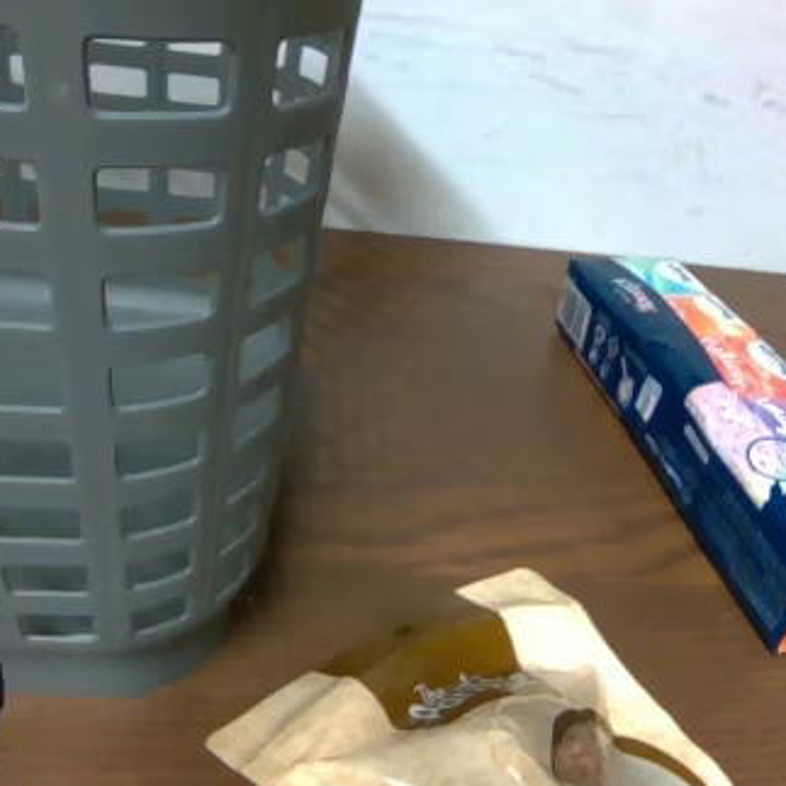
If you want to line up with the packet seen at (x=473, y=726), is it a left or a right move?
Right.
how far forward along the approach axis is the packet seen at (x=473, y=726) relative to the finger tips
93 mm.
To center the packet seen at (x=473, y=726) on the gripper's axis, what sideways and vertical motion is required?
Right by 19 mm / down by 108 mm.
